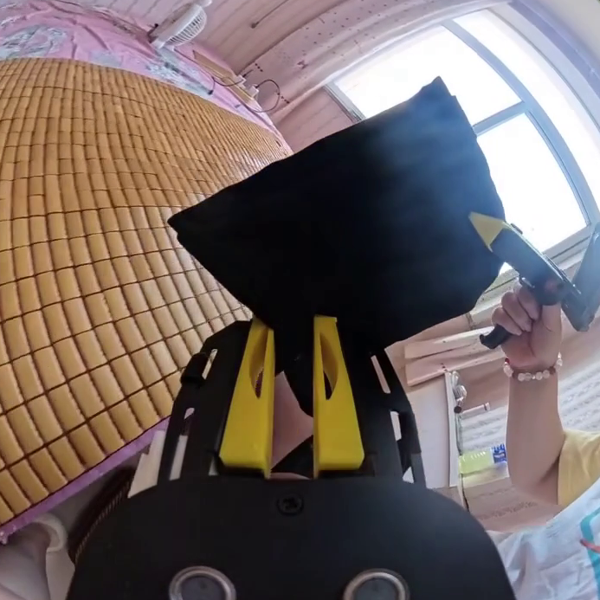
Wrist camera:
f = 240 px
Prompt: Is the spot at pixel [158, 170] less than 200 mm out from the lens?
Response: Nope.

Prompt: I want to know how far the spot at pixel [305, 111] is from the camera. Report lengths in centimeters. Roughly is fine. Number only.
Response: 141

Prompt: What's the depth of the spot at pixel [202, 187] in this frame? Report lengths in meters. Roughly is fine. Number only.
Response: 0.43

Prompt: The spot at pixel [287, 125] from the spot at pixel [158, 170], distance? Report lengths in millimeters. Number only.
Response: 1502

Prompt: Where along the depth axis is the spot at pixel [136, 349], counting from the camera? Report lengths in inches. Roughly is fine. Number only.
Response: 9

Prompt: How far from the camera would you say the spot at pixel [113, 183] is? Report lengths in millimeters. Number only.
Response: 272

